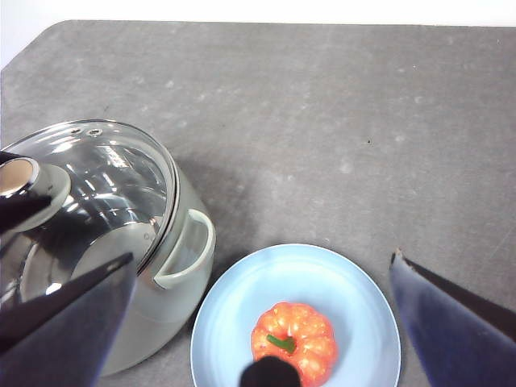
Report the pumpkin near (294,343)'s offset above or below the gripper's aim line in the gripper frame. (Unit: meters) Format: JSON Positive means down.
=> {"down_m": 0.165}
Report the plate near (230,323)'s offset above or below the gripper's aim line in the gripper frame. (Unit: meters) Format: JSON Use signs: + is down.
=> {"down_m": 0.200}
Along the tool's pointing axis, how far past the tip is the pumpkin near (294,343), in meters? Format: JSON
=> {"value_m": 0.132}
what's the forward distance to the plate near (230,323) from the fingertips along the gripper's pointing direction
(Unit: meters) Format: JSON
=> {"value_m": 0.198}
